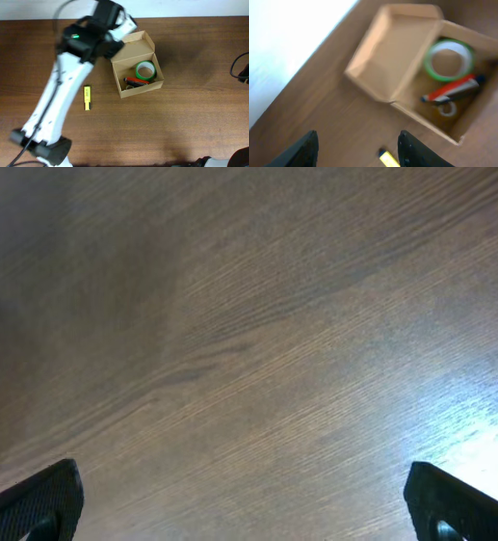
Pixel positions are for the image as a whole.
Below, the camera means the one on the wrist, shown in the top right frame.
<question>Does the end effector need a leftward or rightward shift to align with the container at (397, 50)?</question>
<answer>Pretty sure it's right.</answer>
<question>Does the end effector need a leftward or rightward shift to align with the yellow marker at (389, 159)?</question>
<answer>Pretty sure it's right.</answer>
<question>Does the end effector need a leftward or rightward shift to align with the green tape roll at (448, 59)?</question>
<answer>Pretty sure it's right.</answer>
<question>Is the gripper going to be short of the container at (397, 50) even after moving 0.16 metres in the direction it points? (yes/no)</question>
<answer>yes</answer>
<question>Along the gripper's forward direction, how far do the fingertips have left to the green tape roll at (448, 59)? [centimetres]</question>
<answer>28.4 centimetres along the approach axis.</answer>
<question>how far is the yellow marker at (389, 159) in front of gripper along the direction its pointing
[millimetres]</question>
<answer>189 millimetres along the approach axis.</answer>
